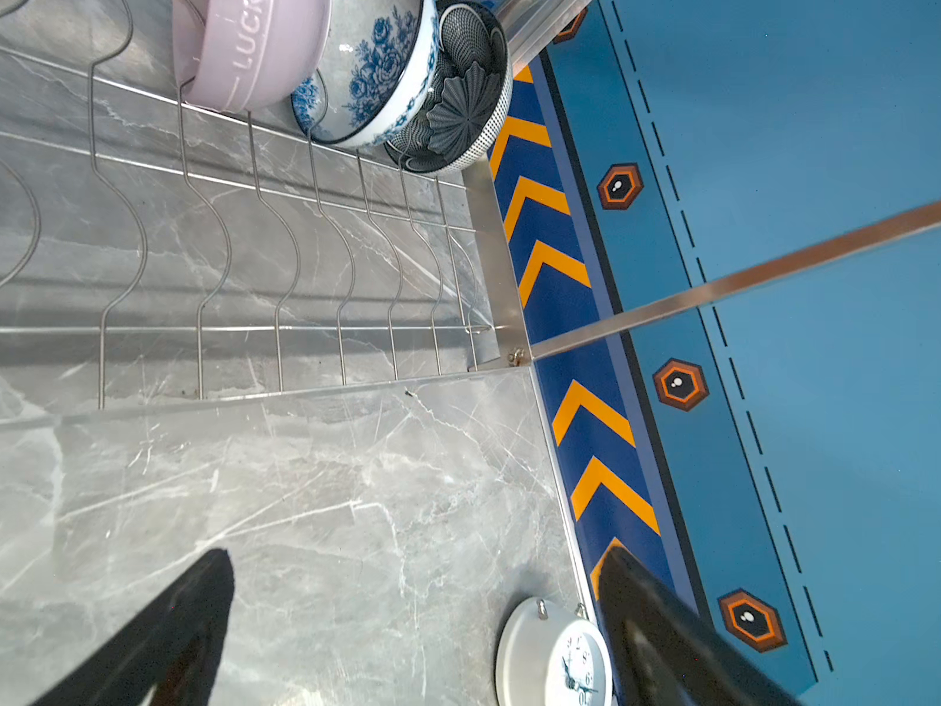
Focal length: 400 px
To get the pale lilac bowl at pixel x=247, y=47 out of the picture by the longest sideways route, do I slide it left or right?
Right.
Should someone push the yellow-chevron strip at pixel x=580, y=398 rightward, as the camera sees it, to bring it within the gripper's reach?
No.
